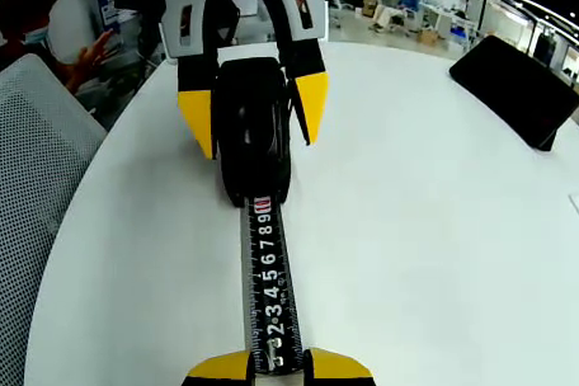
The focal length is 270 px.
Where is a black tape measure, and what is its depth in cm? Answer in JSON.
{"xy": [272, 309], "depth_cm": 12.9}
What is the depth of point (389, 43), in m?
2.670
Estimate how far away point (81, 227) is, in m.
0.184
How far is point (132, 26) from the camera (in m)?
0.787
